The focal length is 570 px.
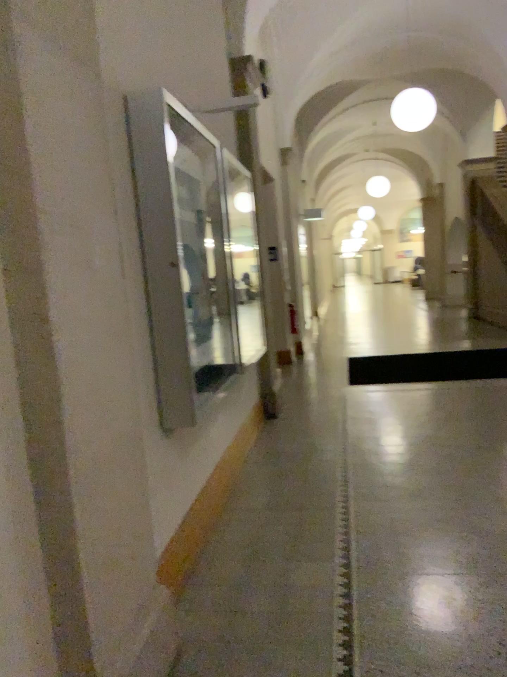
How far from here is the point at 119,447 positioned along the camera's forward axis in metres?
1.85

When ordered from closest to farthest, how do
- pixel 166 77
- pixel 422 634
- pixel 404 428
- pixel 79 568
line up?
pixel 79 568 < pixel 422 634 < pixel 166 77 < pixel 404 428

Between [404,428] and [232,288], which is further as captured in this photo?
[404,428]

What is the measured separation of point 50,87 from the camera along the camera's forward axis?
1545 millimetres

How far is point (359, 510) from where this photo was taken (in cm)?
318

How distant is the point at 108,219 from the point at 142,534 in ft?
3.60

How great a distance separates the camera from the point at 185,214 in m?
2.98

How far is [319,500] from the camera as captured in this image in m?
3.37

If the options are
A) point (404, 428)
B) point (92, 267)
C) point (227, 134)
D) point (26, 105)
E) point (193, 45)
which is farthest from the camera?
point (404, 428)

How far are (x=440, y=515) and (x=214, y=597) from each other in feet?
4.34

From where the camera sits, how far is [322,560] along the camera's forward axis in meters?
2.68

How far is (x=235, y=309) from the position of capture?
3.79m

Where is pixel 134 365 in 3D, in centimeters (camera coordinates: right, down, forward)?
(-46, 13, 222)

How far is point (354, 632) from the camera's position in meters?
2.14

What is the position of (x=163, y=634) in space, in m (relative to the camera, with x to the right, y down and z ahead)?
(-0.32, 1.08, 2.02)

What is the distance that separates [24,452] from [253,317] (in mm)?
3220

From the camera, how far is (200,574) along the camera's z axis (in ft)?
8.69

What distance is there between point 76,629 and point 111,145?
168 centimetres

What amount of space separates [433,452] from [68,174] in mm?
3236

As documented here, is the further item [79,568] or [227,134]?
[227,134]

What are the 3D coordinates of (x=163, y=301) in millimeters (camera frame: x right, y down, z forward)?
(-388, -129, 2477)

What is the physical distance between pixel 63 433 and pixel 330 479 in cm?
250

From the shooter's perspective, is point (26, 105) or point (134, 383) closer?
point (26, 105)
